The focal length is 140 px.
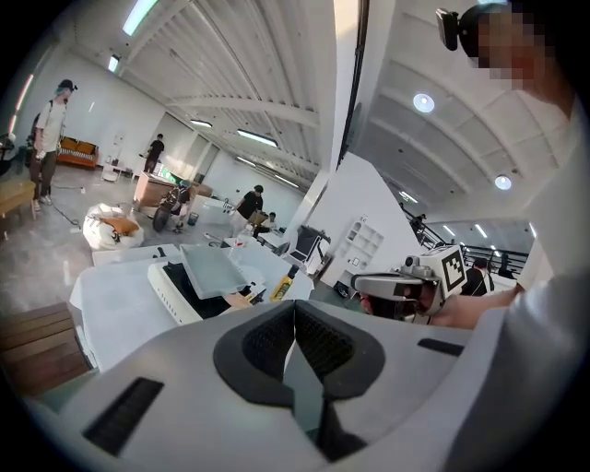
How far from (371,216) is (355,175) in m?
1.288

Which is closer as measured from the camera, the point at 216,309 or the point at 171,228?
the point at 216,309

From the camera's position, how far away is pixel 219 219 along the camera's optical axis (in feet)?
13.290

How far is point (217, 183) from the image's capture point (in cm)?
585.4

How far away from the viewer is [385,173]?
649.1 centimetres

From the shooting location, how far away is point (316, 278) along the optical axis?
3.470 metres

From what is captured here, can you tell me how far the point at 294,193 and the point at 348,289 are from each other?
4177mm

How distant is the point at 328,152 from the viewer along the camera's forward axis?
2125 millimetres

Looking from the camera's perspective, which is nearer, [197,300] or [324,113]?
[197,300]

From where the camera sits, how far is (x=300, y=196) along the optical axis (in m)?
5.655

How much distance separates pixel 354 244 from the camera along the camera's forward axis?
3.679m

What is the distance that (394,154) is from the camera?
487.3cm

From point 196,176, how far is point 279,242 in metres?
5.604

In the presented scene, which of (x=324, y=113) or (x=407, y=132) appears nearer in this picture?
(x=324, y=113)

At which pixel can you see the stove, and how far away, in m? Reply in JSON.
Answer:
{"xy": [172, 287], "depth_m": 0.291}

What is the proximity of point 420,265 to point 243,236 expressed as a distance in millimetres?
694

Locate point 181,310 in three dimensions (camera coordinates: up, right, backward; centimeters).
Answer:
(-18.8, -27.6, -26.2)

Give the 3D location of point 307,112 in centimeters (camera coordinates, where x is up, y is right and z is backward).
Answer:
(179.6, 20.4, -167.0)

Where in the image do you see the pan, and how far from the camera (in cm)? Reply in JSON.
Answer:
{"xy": [211, 270], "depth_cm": 42.0}
